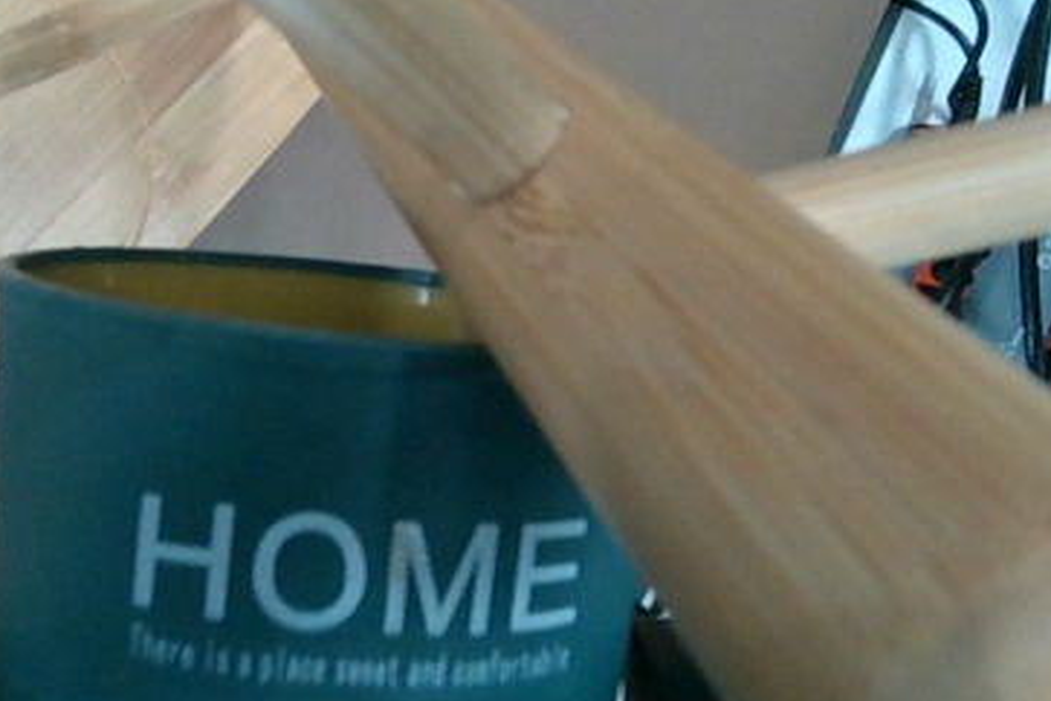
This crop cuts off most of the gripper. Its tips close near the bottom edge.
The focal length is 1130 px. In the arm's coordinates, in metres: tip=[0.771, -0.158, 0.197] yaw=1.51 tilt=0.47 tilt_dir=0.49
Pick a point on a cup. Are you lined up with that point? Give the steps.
Cup: pixel (299, 595)
Going straight down, the gripper lands at: (158, 181)
Gap right in the picture: about -0.006 m (as if seen from straight overhead; perspective puts the point's pixel right of the landing spot)
Gap up in the picture: about 0.061 m (as if seen from straight overhead; perspective puts the point's pixel below the landing spot)
Picture right, in the arm's axes = (cos(yaw), sin(yaw)) = (cos(1.51), sin(1.51)) = (0.061, 0.998)
Picture up, in the arm's axes = (-sin(yaw), cos(yaw)) = (-0.998, 0.061)
Move = gap right * picture right + gap up * picture up = -0.006 * (0.061, 0.998) + 0.061 * (-0.998, 0.061) = (-0.061, -0.002) m
New position = tip + move = (0.771, -0.158) + (-0.061, -0.002) = (0.710, -0.160) m
Length of the move = sqrt((-0.061)^2 + (-0.002)^2) = 0.061 m
Lined up (within 0.02 m)? 0.061 >= 0.02, so no
